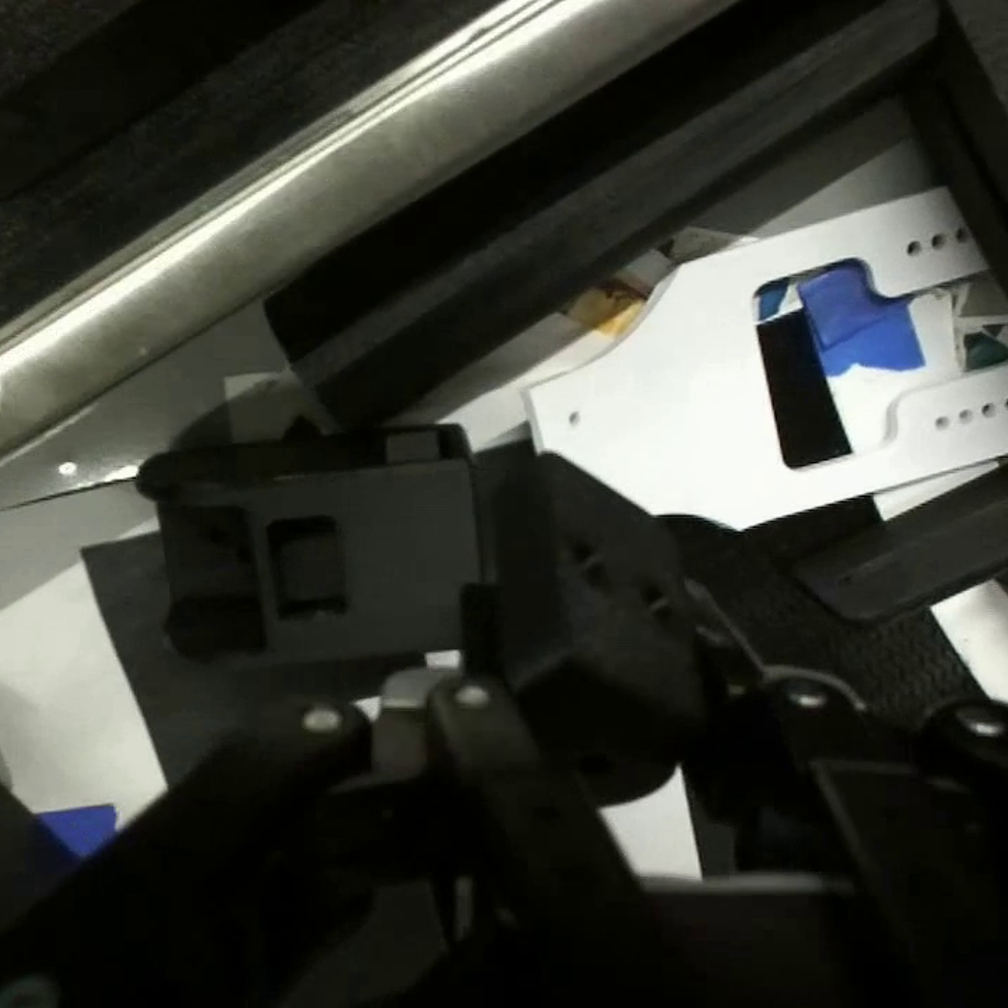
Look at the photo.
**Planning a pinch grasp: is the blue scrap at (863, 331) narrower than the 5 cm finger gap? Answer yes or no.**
Yes.

